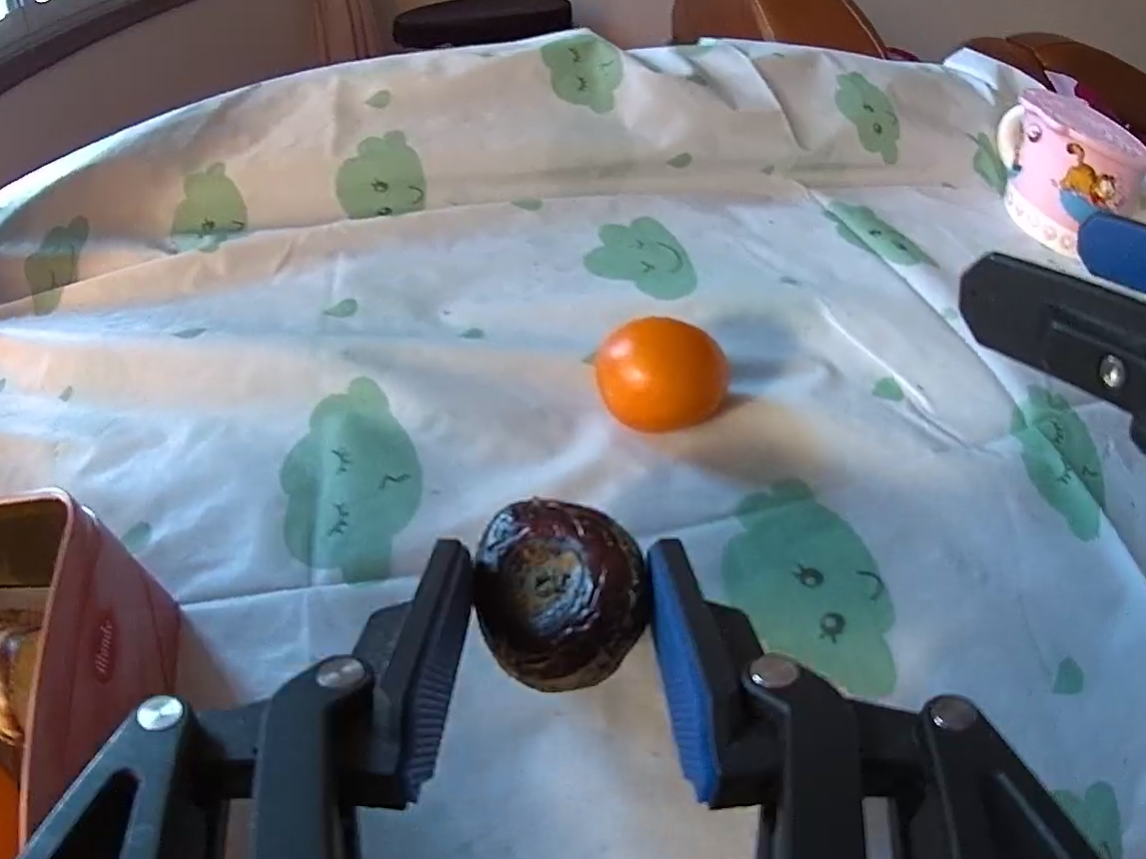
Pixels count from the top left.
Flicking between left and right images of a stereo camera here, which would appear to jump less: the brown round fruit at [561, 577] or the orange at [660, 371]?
The orange.
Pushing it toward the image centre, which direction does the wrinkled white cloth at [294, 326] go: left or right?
Right.
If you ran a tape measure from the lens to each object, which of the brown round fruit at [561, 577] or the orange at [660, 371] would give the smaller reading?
The brown round fruit.
